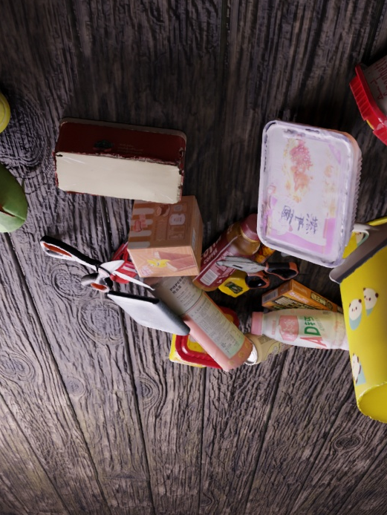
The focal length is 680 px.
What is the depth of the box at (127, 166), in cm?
89.9
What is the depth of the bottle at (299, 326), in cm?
120.2
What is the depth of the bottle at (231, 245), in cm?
106.9
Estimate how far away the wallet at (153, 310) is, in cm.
111.3
